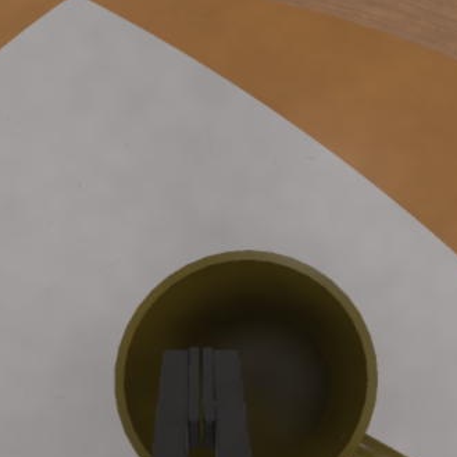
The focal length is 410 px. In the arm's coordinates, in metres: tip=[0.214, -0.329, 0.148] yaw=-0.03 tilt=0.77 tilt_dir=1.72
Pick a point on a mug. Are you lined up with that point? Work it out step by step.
Mug: at (272, 371)
Where the gripper would land, going straight down: (232, 377)
Error right in the image ≈ 0.018 m
Error up in the image ≈ 0.002 m
Image right, in the arm's axes = (cos(yaw), sin(yaw)) = (cos(-0.03), sin(-0.03)) = (1.000, -0.030)
Image up, in the arm's axes = (-sin(yaw), cos(yaw)) = (0.030, 1.000)
Move = error right · image right + error up · image up = 0.018 · (1.000, -0.030) + 0.002 · (0.030, 1.000) = (0.018, 0.001) m
Goal = tip + move = (0.214, -0.329) + (0.018, 0.001) = (0.232, -0.328) m
Length of the move = √(0.018² + 0.001²) = 0.018 m
Lined up (within 0.02 m)? 0.018 < 0.02, so yes
